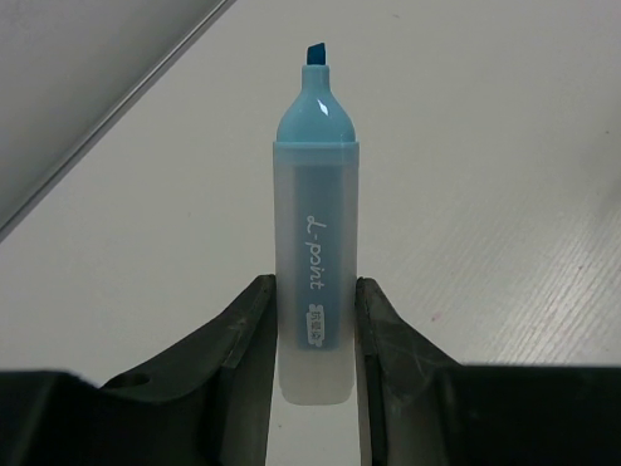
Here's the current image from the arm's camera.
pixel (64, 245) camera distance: 51.5 centimeters
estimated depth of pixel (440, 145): 42.0 centimeters
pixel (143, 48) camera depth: 63.7 centimeters
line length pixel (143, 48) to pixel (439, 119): 41.0 centimeters
